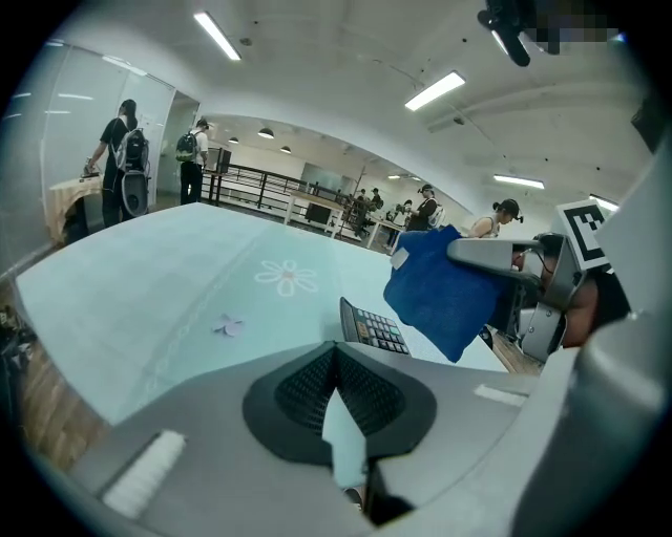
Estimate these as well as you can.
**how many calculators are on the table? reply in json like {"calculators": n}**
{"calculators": 1}

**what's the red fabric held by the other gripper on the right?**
it's actually dark blue, not red

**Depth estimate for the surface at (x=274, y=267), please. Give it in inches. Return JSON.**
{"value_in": 14.9}

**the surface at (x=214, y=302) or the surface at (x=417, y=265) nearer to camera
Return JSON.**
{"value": "surface at (x=417, y=265)"}

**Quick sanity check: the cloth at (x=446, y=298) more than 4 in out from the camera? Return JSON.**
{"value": true}

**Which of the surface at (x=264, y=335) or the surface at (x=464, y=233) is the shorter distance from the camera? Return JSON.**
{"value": "surface at (x=264, y=335)"}

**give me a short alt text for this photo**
gripper view of a pale table in a busy workshop

